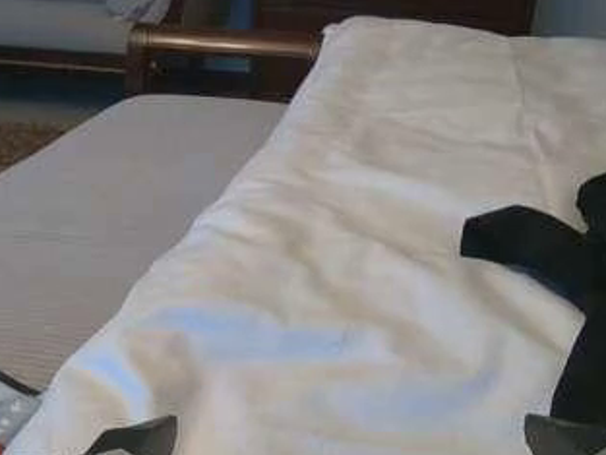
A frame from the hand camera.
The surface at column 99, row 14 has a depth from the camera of 3.200 meters.
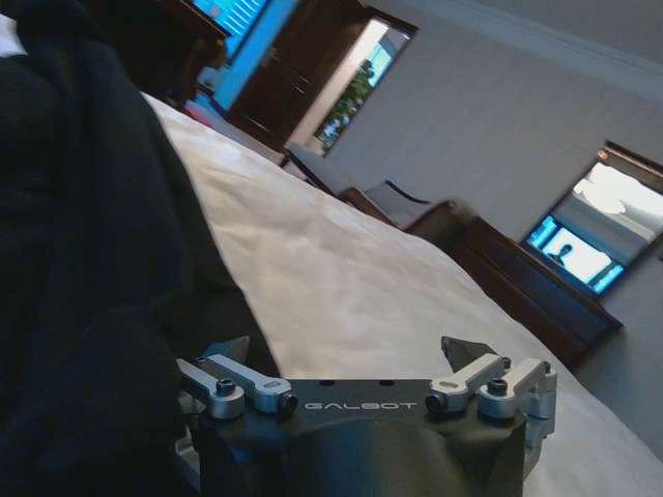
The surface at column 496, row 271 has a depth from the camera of 2.836 meters.
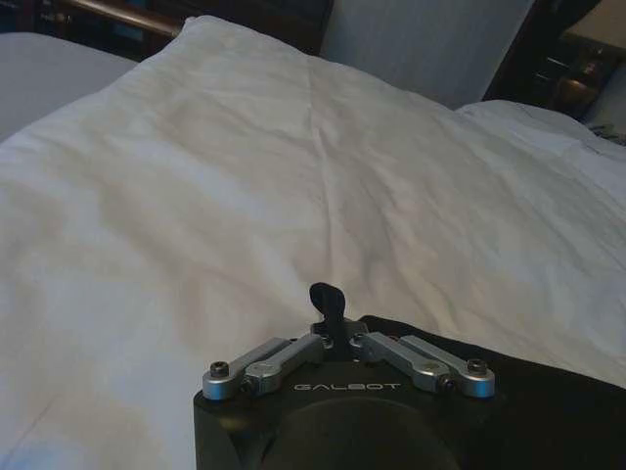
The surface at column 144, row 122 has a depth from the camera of 0.410 meters.
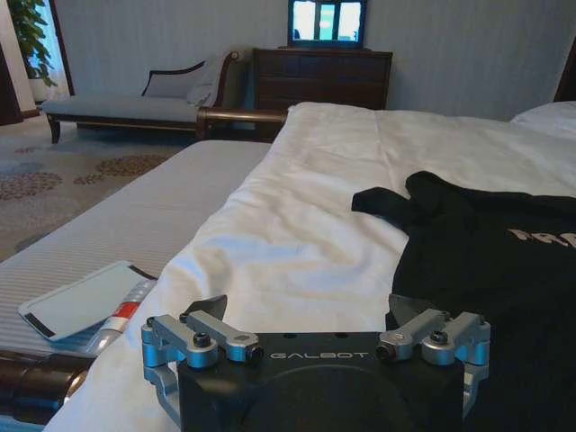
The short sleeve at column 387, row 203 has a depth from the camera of 0.529 meters.
